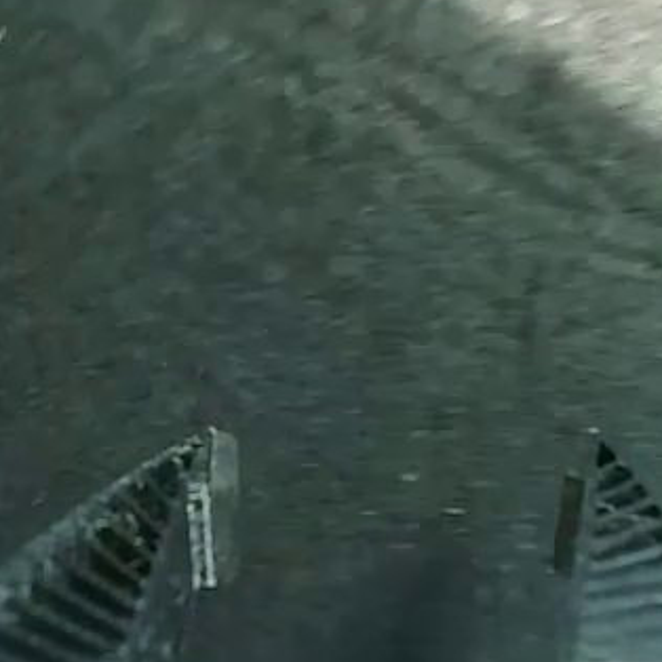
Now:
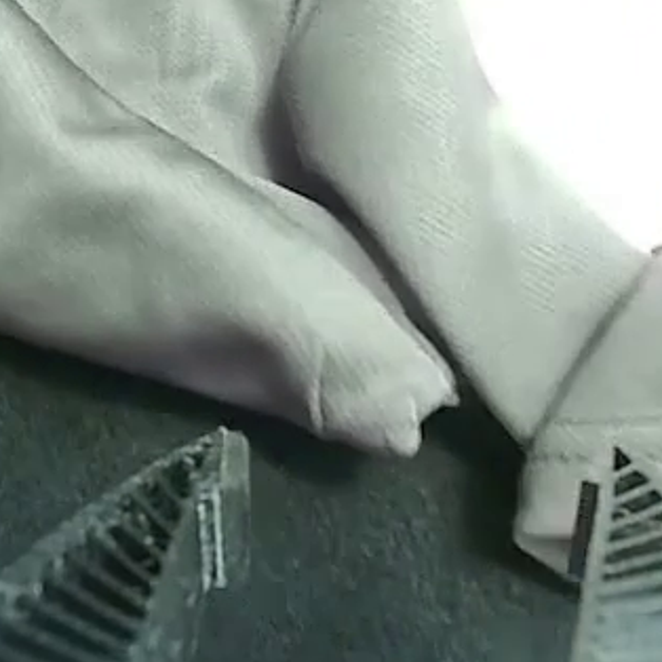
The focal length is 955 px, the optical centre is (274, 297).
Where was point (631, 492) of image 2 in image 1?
on the gripper
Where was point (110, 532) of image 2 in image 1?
on the gripper
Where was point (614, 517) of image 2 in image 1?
on the gripper
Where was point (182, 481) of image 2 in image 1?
on the gripper
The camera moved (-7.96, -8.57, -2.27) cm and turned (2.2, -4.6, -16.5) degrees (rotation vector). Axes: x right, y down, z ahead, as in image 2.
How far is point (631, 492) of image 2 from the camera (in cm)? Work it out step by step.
In image 1: it moves with the camera, so can't triangulate
Depth by eye ≈ 11.1 cm
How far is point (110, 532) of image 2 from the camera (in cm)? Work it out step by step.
In image 1: it moves with the camera, so can't triangulate
Depth by eye ≈ 10.8 cm
